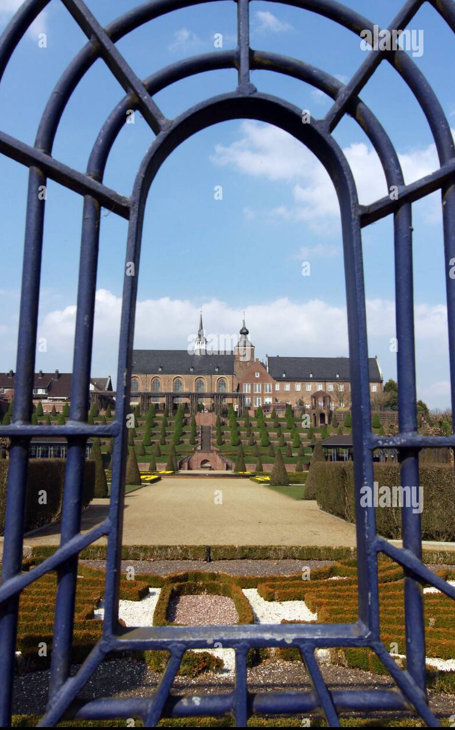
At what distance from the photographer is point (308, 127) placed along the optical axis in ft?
7.75

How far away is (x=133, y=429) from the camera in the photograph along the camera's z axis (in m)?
49.6

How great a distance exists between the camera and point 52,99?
7.50ft

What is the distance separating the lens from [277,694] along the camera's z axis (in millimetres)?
2125

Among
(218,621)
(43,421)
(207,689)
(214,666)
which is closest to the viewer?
(207,689)

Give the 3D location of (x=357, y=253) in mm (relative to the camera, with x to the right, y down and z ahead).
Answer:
(555, -477, 2308)

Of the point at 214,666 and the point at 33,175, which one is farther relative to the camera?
the point at 214,666

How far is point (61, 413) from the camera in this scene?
216 feet

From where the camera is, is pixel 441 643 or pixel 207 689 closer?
pixel 207 689

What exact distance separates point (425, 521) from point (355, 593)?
6.83m

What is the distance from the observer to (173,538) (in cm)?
1253

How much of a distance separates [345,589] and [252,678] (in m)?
2.99

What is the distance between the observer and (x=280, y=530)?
46.4 ft

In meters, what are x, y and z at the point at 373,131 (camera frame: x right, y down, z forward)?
(0.64, -1.02, 2.36)

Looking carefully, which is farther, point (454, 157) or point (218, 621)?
point (218, 621)

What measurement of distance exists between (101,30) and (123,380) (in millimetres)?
1466

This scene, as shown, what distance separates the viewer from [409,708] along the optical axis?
209cm

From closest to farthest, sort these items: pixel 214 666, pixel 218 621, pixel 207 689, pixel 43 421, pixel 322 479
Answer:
pixel 207 689 → pixel 214 666 → pixel 218 621 → pixel 322 479 → pixel 43 421

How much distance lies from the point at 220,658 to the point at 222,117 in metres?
5.34

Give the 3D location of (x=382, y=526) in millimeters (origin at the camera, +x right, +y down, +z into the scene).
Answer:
(3852, 4035, 13371)

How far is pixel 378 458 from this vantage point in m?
27.6

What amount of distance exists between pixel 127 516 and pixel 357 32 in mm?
15678

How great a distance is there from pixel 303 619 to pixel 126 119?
270 inches
